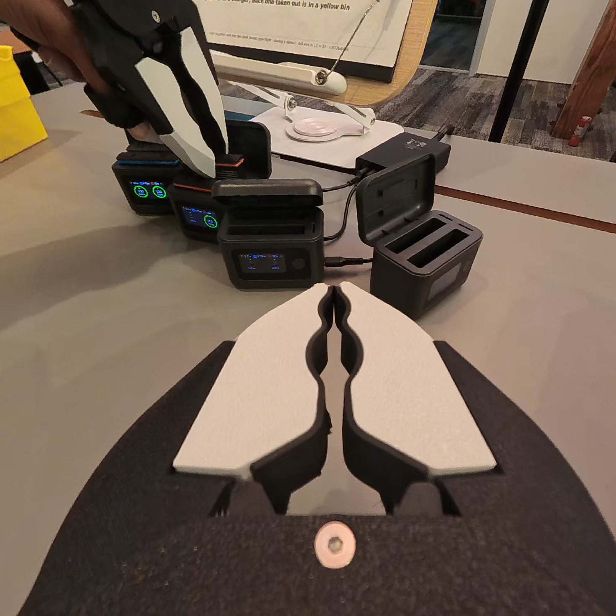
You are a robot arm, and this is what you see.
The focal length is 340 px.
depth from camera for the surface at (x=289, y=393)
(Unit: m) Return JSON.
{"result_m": 0.080}
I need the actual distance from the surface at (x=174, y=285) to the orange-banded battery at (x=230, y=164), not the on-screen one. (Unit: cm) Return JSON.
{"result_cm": 11.2}
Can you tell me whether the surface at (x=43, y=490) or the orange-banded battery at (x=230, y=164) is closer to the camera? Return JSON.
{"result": "surface at (x=43, y=490)"}
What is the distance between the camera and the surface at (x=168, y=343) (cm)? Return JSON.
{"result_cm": 24.6}
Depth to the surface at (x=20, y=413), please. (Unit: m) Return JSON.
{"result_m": 0.216}
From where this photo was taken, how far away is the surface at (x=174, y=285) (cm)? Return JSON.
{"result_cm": 28.7}
